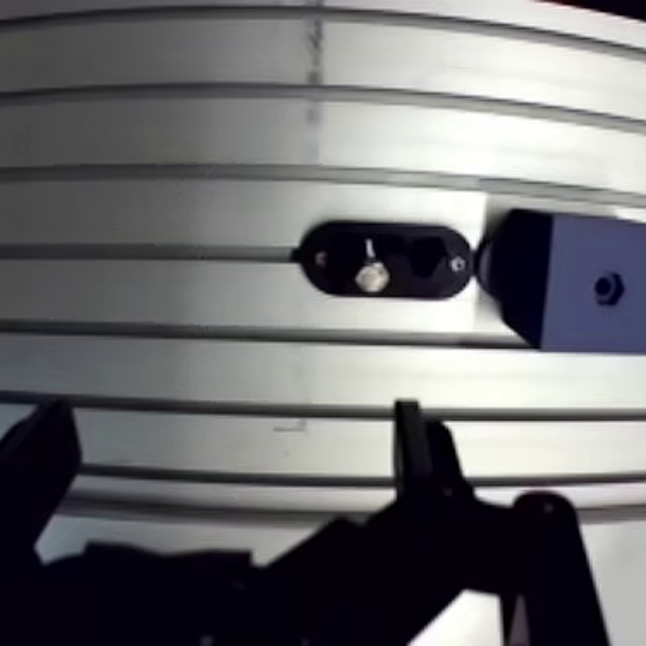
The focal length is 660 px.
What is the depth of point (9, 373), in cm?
40.4
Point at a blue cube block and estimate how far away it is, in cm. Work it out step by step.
Location: (574, 268)
Opposite edges: (566, 351), (577, 217)
Apparent size = √((577 − 566)² + (351 − 217)²) = 134 px
True size ≈ 7.3 cm
Depth = focal length × true size ÷ apparent size = 660 × 7.3 ÷ 134 = 36.0 cm
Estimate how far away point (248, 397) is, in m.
0.42
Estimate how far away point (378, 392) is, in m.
0.42
